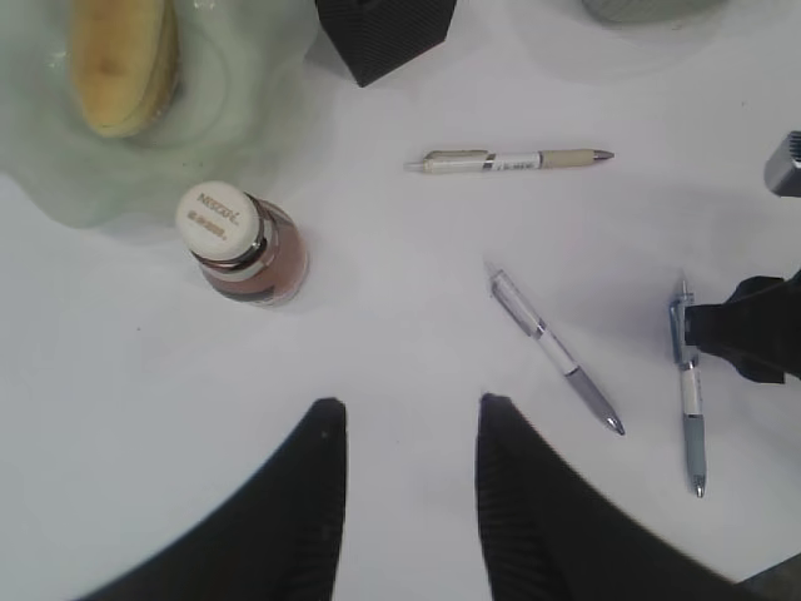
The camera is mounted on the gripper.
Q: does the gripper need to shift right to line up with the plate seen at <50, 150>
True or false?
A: False.
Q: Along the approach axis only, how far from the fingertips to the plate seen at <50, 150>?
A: 28.7 centimeters.
